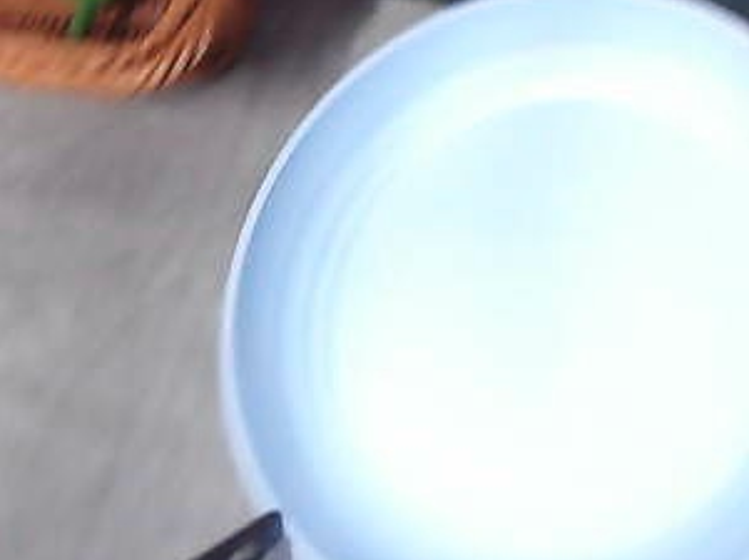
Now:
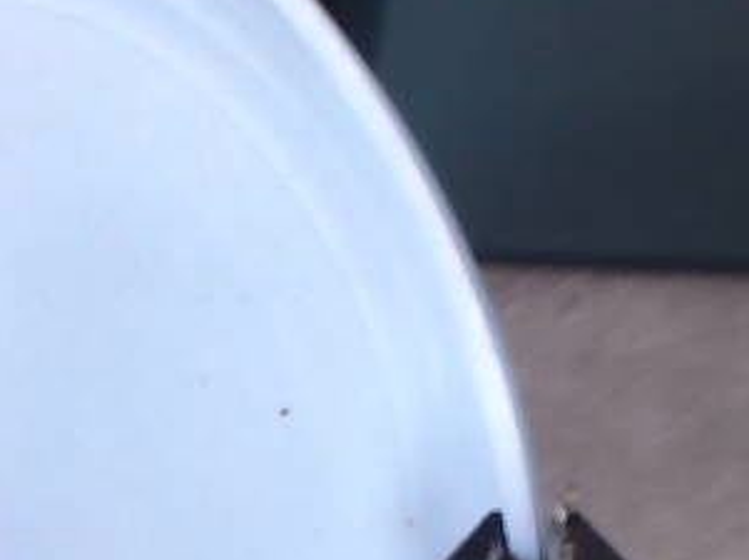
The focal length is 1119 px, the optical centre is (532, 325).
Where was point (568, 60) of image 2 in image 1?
out of view
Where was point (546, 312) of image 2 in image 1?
hidden
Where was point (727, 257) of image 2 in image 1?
out of view
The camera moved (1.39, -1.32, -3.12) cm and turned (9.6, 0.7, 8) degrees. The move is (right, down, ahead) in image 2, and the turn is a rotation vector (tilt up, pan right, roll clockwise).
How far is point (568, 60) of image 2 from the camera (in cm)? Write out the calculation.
Match in image 1: out of view, so can't triangulate
Estimated depth ~ 41.8 cm
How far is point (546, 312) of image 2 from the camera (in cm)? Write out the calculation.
Match in image 1: hidden, so can't triangulate
Estimated depth ~ 39.0 cm
